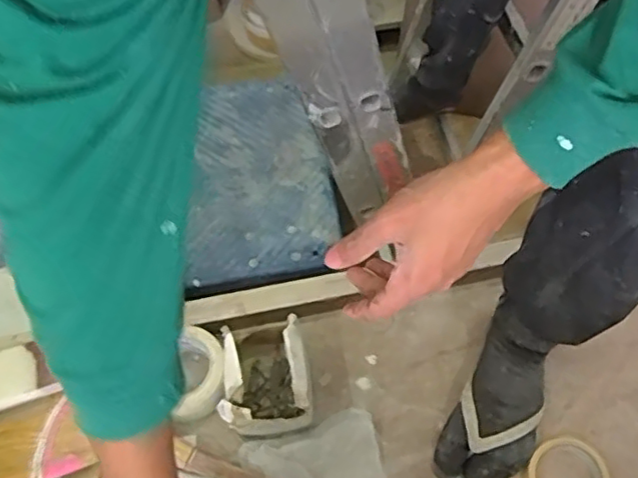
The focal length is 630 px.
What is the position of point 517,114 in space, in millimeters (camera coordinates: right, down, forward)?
(123, -75, 387)

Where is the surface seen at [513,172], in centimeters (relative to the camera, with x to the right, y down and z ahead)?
(12.1, -4.0, 38.7)

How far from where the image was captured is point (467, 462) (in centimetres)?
72.6

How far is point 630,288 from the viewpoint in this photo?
0.58m

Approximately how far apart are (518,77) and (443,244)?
2.102 feet

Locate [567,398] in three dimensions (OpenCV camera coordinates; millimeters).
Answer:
(328, 211, 791)

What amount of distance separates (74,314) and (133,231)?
0.05 meters

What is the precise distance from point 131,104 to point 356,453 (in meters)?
0.57

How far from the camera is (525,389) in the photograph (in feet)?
2.42

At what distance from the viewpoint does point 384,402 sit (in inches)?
31.33

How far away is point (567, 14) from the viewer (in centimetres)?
86.7

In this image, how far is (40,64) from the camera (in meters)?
0.26

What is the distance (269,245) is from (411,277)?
727 millimetres

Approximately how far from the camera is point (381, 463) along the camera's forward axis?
746 mm

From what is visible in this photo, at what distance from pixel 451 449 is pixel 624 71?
0.52 metres

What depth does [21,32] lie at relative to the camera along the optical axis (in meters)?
0.26

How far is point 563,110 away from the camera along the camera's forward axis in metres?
0.36
